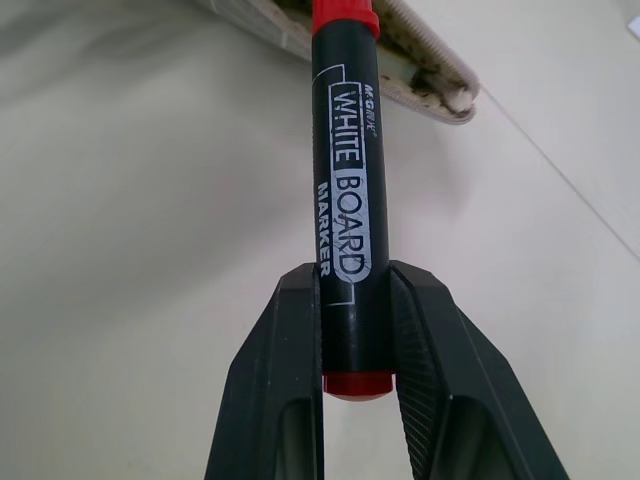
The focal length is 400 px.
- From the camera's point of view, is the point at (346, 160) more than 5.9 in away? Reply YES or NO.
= NO
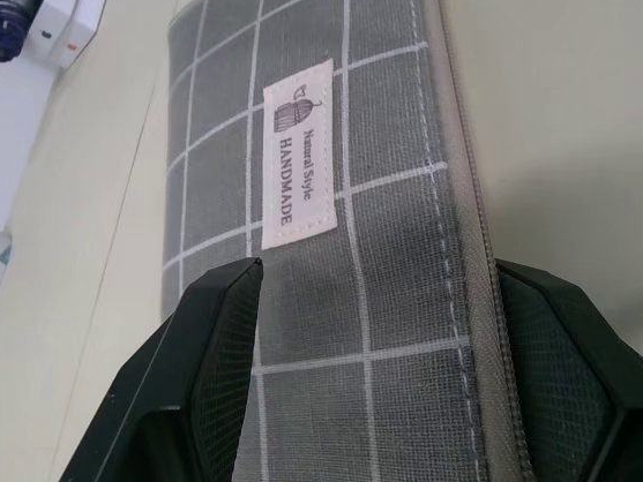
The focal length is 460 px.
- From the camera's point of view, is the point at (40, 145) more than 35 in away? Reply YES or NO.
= NO
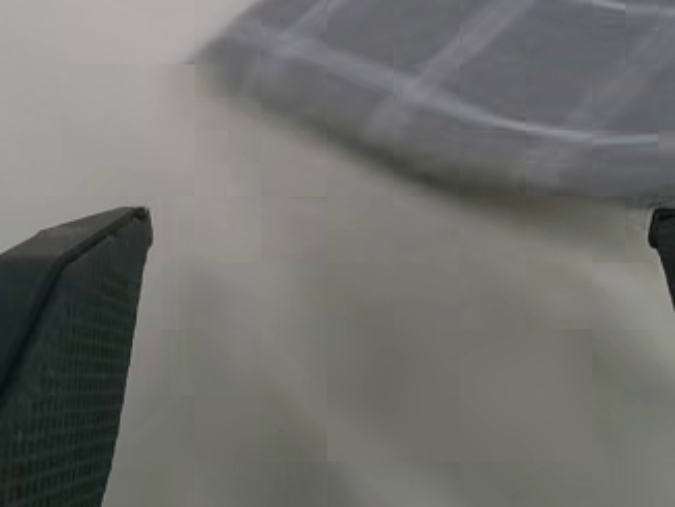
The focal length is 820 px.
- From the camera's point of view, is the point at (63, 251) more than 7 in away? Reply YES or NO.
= NO
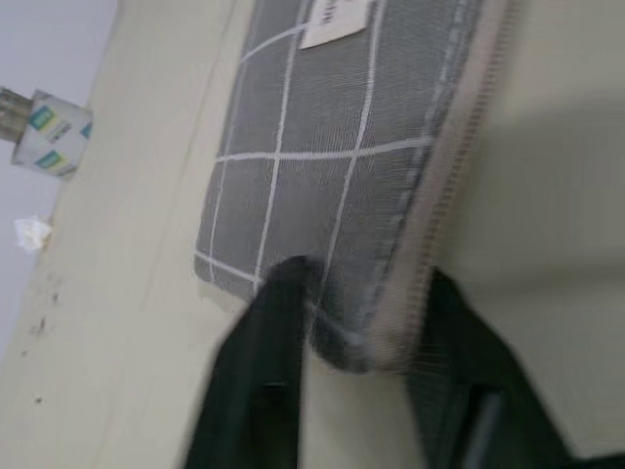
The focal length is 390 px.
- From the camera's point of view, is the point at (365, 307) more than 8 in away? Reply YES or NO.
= NO
